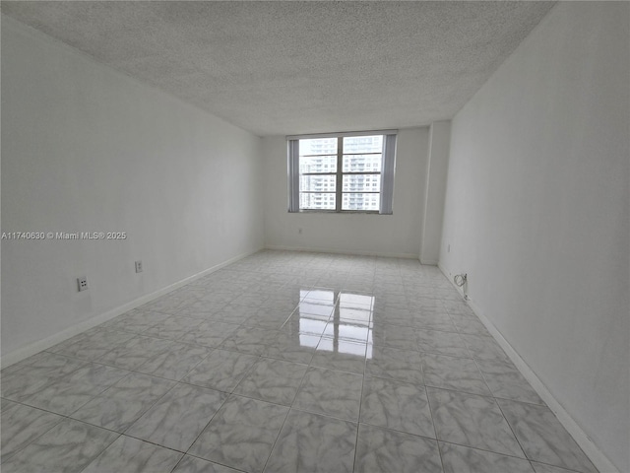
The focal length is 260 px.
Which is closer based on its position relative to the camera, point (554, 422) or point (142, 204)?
point (554, 422)

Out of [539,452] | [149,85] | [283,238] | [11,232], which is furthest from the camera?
[283,238]

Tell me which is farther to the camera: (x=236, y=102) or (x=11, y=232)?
(x=236, y=102)

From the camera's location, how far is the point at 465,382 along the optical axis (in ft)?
5.30

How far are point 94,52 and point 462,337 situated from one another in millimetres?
3664

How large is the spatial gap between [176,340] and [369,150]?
4.12 metres

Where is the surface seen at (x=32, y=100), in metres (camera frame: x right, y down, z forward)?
(-1.90, -0.92, 1.77)

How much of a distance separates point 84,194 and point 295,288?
218 centimetres

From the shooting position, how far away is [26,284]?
179 centimetres

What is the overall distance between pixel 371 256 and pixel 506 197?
116 inches

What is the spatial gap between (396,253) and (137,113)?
167 inches

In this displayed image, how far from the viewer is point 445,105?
3.24 metres

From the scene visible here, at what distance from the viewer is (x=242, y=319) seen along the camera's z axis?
2.40 m

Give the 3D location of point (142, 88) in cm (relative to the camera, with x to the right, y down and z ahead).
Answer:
(-169, -145, 258)

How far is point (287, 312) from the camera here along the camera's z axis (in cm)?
255

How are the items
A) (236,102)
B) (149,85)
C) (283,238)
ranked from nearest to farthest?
(149,85) < (236,102) < (283,238)

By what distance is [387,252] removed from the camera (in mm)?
4891

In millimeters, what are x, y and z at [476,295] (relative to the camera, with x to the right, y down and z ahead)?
(1569, 568, 2553)

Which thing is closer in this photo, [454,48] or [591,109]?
[591,109]

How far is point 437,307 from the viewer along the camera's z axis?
2.70m

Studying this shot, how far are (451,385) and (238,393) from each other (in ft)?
4.14

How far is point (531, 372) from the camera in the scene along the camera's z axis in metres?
1.61

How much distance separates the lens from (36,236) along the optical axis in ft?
6.04
